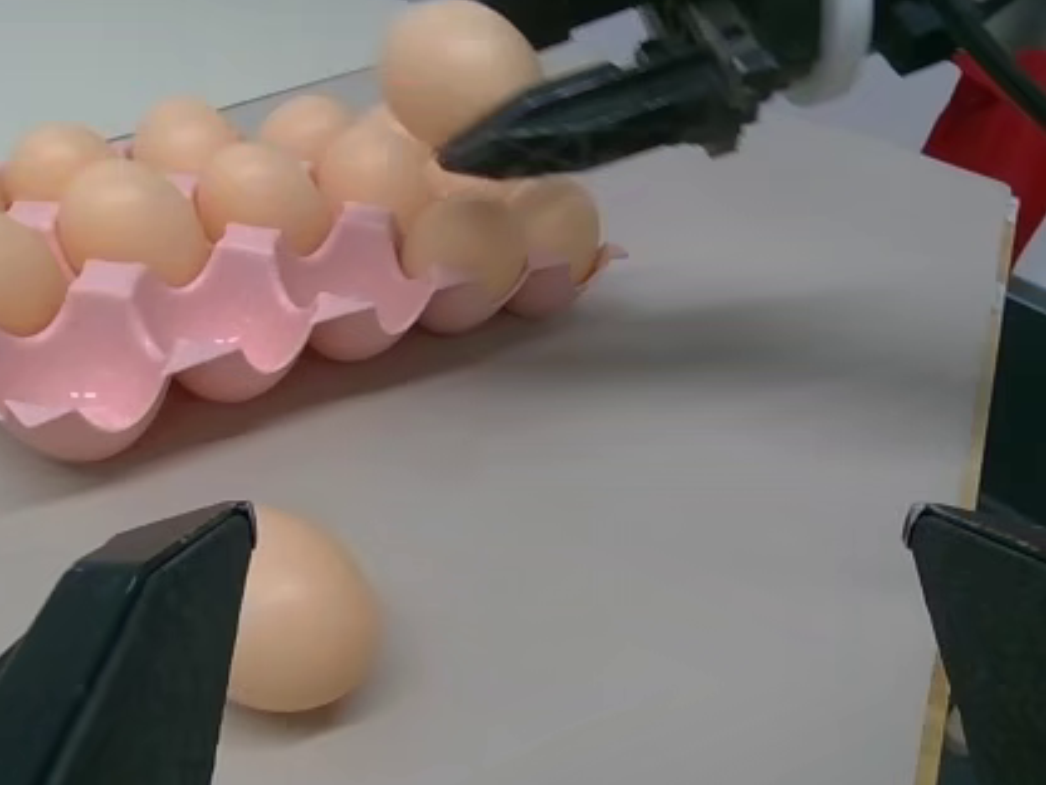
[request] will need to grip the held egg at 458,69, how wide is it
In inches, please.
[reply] 1.6
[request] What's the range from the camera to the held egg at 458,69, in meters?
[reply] 0.270
